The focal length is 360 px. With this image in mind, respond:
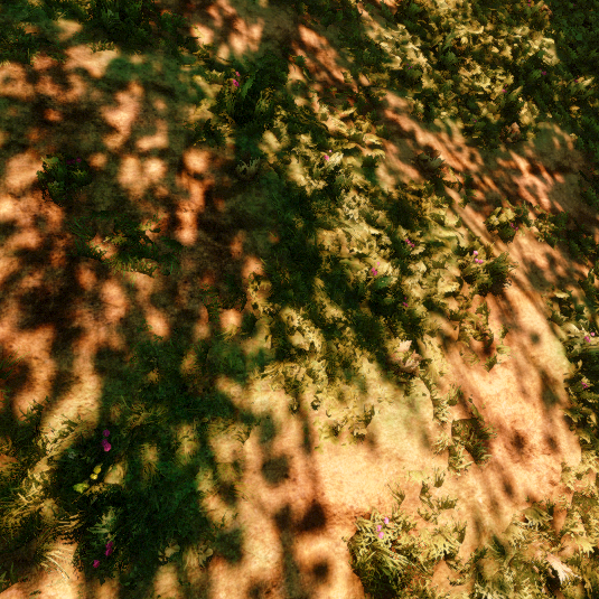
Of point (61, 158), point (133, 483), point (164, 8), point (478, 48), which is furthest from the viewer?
point (478, 48)

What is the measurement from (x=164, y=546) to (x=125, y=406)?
3.87 ft

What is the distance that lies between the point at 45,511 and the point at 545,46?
36.4 feet

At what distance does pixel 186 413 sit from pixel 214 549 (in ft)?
3.69

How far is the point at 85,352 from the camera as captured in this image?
135 inches

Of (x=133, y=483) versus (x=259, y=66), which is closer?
(x=133, y=483)

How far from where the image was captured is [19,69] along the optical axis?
425 centimetres

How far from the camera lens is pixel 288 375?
382 centimetres

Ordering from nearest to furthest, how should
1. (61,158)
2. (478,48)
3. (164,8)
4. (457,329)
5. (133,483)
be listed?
1. (133,483)
2. (61,158)
3. (457,329)
4. (164,8)
5. (478,48)

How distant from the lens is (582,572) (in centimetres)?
384

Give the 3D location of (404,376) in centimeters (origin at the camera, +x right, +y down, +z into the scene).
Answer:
(122, 88, 413)

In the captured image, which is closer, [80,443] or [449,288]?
[80,443]

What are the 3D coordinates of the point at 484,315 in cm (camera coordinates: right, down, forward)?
(248, 20, 471)

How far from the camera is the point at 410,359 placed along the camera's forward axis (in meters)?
4.19

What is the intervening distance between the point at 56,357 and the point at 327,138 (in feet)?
14.2

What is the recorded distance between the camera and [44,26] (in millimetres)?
4558

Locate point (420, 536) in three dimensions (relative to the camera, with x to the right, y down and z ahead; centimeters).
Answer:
(119, 232, 359)

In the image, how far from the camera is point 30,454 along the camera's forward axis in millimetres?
3082

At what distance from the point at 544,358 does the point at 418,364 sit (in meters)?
2.06

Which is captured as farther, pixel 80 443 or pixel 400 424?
pixel 400 424

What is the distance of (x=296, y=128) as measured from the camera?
5.04m

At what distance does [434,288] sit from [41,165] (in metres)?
4.82

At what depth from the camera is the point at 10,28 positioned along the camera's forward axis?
4395mm
